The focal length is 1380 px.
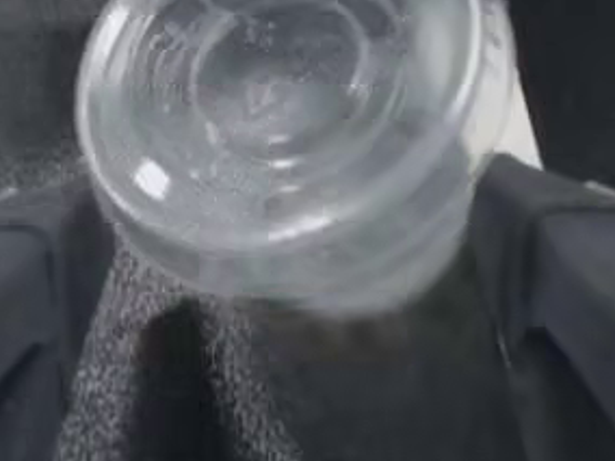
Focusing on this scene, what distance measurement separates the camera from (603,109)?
0.161 meters

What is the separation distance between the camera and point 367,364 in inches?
6.19

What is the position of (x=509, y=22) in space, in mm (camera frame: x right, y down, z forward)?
(25, -25, 168)

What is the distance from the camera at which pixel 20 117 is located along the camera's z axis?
18.3 centimetres

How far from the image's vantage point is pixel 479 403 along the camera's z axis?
0.152 metres

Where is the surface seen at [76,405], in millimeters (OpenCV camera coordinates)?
(-28, 21, 165)

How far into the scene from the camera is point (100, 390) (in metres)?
0.165

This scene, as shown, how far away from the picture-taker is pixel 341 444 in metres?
0.155

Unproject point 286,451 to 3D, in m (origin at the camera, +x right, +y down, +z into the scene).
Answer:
(-0.002, 0.025, 0.156)

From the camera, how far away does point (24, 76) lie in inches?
7.28

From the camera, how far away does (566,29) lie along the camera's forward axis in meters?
0.166

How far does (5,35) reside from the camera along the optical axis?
0.188m

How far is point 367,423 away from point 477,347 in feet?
0.049

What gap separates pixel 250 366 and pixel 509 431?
0.031 meters
